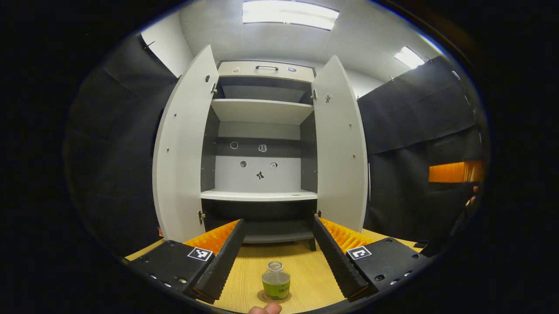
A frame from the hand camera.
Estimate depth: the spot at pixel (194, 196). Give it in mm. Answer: About 373 millimetres.
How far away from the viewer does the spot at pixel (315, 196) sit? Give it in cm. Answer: About 49.4 centimetres.
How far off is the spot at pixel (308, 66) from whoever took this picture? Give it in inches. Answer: About 23.3 inches.
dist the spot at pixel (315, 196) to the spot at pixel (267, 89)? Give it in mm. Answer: About 630 millimetres.
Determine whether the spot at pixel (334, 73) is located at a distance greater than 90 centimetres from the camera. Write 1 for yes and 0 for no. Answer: 0
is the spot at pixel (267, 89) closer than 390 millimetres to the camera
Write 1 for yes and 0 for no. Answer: 0
